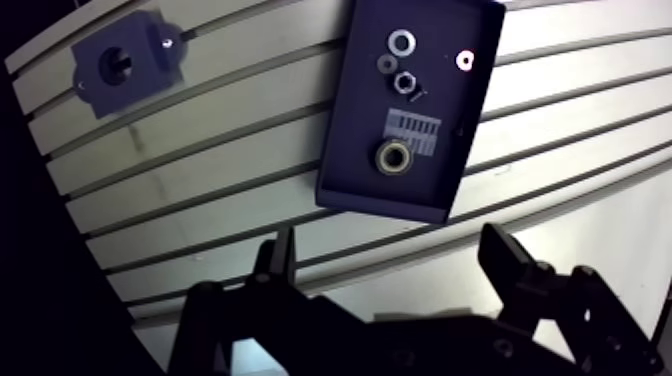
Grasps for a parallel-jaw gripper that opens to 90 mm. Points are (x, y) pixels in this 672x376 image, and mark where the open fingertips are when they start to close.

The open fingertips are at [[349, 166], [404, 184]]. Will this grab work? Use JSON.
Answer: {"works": false, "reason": "slips"}

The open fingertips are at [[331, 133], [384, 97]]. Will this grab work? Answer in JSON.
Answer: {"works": false, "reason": "misses"}

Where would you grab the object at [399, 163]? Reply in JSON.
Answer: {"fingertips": [[367, 170], [419, 138]]}

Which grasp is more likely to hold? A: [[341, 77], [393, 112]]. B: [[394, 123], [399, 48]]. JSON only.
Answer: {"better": "B", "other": "misses"}

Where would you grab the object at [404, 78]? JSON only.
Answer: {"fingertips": [[383, 99], [426, 70]]}

